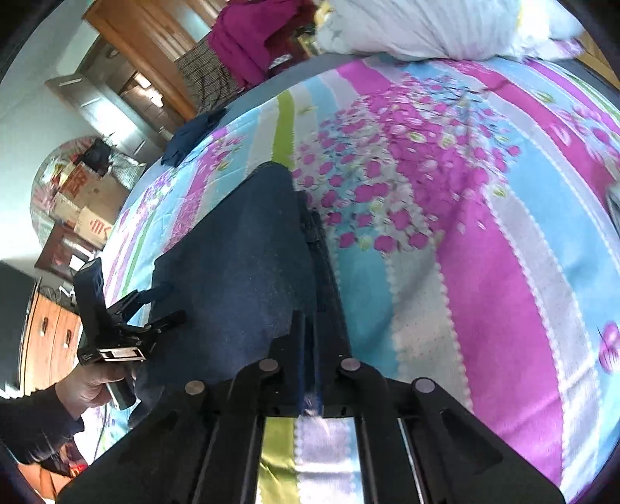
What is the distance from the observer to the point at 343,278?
20.5cm

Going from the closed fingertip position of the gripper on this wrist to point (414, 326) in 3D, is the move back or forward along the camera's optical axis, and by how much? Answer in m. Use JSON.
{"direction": "forward", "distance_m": 0.028}

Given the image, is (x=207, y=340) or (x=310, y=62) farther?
(x=310, y=62)

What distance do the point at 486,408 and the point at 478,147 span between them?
0.822 ft

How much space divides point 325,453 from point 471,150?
316 millimetres

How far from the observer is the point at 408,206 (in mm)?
206

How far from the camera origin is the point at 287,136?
38.5cm

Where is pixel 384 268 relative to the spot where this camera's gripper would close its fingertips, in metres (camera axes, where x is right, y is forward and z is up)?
(0.063, 0.061, 0.028)

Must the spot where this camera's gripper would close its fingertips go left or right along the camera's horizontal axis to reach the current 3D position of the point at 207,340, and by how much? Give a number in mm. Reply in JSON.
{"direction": "left", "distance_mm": 106}

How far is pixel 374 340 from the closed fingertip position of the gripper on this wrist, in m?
0.067

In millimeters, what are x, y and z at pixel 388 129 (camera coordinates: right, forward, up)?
(107, 271, 170)

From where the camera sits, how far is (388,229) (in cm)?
20.6

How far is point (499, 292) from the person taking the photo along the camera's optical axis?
0.431 ft

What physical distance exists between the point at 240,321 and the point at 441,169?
0.822ft

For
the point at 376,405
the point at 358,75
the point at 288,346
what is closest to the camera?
the point at 376,405

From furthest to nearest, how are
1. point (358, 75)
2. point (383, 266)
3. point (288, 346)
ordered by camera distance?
point (358, 75)
point (383, 266)
point (288, 346)

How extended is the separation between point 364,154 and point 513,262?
208mm

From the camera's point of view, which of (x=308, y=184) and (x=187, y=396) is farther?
(x=308, y=184)

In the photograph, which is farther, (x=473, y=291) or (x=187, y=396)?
(x=473, y=291)

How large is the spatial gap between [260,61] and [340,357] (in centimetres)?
140.6

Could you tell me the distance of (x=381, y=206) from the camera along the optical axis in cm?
22.2

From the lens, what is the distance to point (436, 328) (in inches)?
5.80

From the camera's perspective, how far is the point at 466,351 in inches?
5.05

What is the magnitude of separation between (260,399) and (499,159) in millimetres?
284

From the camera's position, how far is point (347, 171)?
0.269m

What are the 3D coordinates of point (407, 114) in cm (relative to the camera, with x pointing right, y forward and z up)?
(13.9, 27.0, 20.0)

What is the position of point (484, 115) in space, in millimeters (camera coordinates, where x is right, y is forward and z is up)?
(232, 206, 187)
